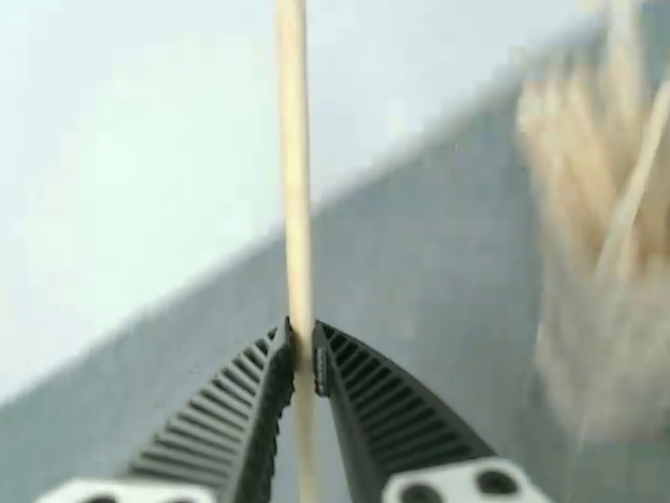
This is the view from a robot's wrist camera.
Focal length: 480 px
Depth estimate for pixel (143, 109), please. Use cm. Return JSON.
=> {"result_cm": 36}
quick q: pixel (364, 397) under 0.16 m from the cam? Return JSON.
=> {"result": true}
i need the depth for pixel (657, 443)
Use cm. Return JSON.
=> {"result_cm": 27}
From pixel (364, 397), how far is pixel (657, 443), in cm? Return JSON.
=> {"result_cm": 25}
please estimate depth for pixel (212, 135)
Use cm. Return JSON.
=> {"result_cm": 40}
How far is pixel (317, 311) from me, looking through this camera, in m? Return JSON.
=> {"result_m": 0.39}
